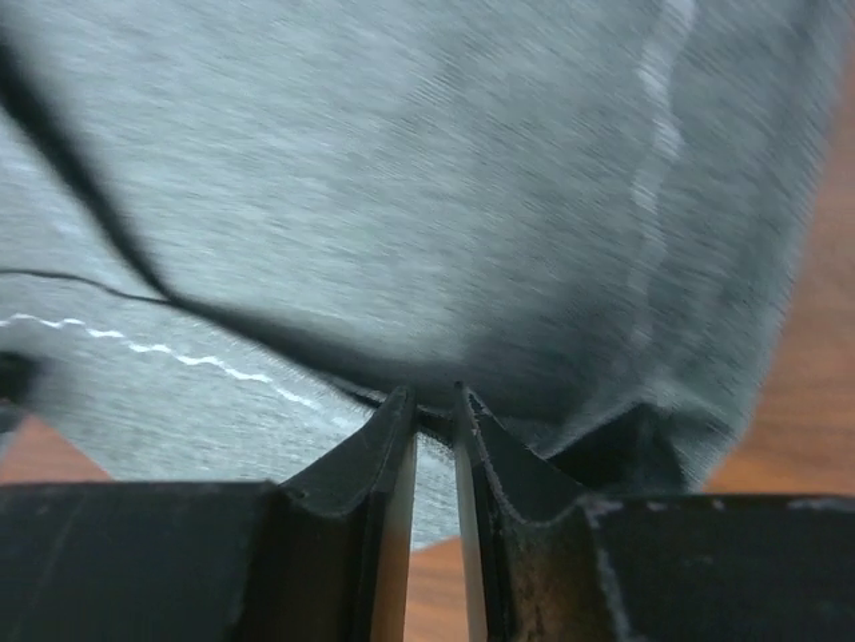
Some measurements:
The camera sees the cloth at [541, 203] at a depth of 4.7 inches.
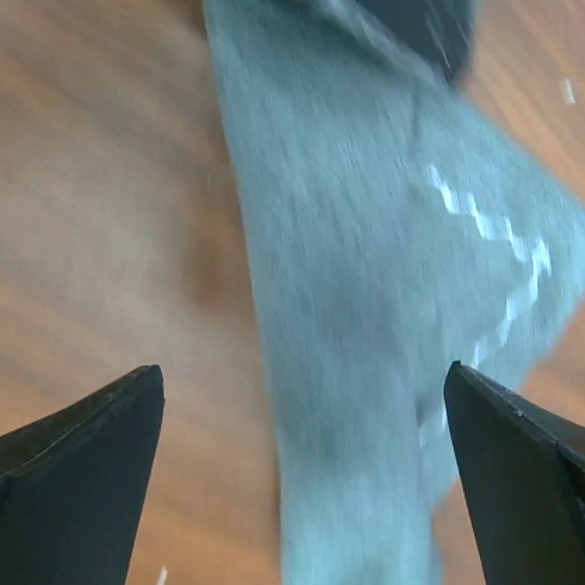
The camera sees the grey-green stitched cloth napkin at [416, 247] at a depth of 8.2 inches.
